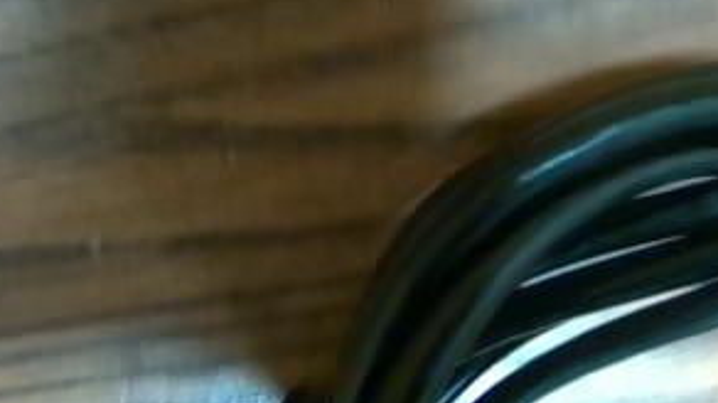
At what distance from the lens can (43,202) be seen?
9.1cm

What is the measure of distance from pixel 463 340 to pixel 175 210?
0.036 meters

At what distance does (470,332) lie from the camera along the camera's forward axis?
82 millimetres

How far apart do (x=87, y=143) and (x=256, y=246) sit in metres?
0.022

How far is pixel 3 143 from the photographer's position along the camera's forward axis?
0.088 m

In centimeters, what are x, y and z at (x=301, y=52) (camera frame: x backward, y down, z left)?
(-8.6, -1.6, 0.6)

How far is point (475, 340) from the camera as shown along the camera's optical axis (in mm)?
89

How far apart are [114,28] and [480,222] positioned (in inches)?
1.72

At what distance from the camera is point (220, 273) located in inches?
3.75

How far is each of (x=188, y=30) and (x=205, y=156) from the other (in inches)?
0.56

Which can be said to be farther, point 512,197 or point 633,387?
point 633,387

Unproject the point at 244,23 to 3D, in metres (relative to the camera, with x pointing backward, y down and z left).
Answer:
(-0.084, -0.019, 0.012)

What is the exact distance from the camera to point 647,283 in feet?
0.285

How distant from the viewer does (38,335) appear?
97mm

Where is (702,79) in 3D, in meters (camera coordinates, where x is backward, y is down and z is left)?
(-0.085, -0.013, -0.037)

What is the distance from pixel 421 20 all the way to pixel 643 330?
0.139 feet

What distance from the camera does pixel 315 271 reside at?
0.096 meters

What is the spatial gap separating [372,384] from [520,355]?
0.021 metres

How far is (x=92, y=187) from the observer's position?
0.297ft
